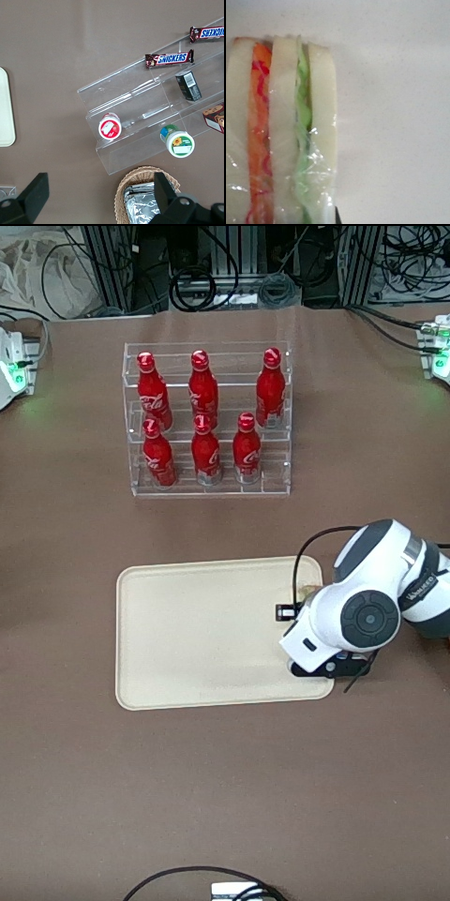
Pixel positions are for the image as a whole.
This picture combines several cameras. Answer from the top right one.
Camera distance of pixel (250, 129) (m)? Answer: The estimated depth of pixel (250, 129) from the camera is 0.109 meters.
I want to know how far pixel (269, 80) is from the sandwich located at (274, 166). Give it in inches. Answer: Going straight from pixel (269, 80) to the sandwich located at (274, 166) covers 1.5 inches.
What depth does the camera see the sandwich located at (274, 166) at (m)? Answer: Seen from the camera, the sandwich located at (274, 166) lies at a depth of 0.105 meters.
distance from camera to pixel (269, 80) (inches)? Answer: The range from the camera to pixel (269, 80) is 4.8 inches.
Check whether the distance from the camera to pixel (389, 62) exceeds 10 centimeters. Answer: Yes
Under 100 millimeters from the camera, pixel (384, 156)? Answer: No
